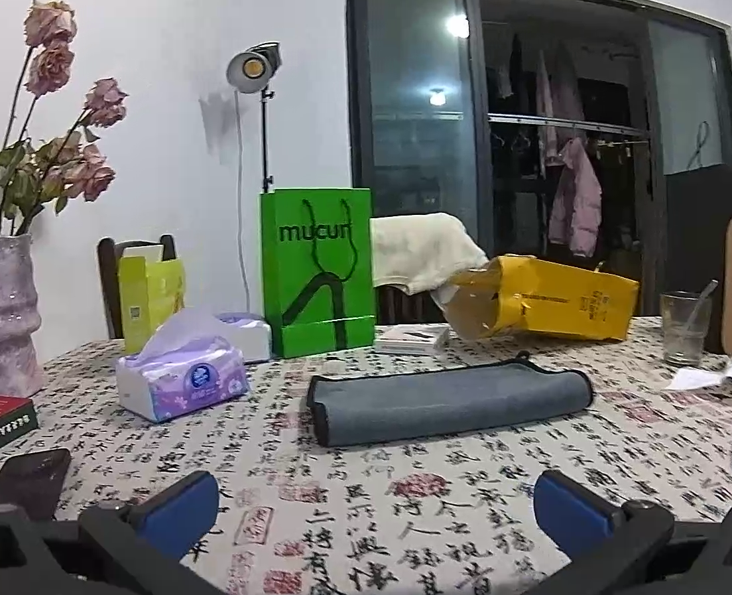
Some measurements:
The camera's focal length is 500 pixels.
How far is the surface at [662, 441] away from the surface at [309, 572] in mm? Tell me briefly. 348 millimeters
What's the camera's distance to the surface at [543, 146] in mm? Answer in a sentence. Its depth is about 3375 millimeters.
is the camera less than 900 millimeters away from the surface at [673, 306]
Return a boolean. true
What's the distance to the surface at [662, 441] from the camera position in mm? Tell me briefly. Somewhere near 399 millimeters.
